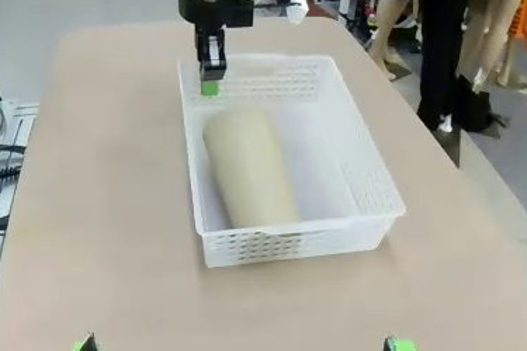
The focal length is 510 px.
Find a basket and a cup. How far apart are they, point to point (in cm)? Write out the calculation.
Basket: pixel (298, 243), depth ≈ 51.1 cm
Cup: pixel (246, 174), depth ≈ 51.4 cm
Gap across the image ≈ 8.7 cm
Depth gap = 51.4 − 51.1 = 0.3 cm
Straight-line distance = √(gap across the image² + depth gap²) = √(8.7² + 0.3²) = 8.7 cm
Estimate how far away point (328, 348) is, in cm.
46.0
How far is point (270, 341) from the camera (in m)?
0.464
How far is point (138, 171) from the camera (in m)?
0.635
